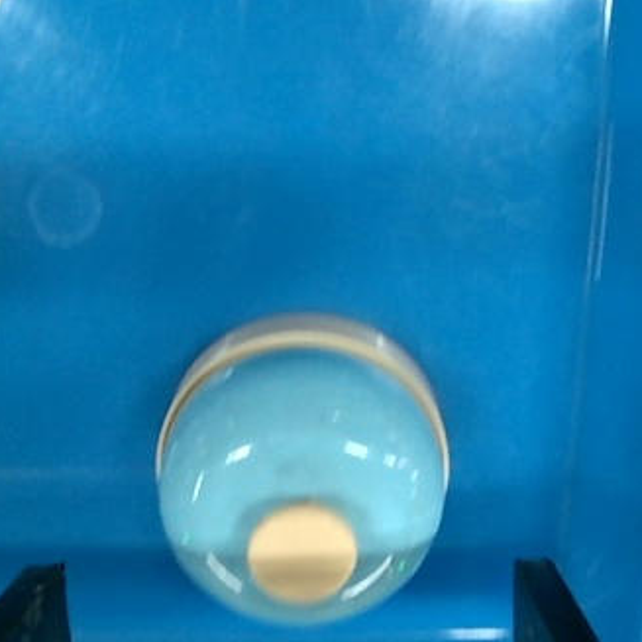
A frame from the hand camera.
Input: How wide does the blue bell measure in mm?
Output: 59mm
Input: What's the distance to the blue bell from the camera position in mm?
Output: 139mm
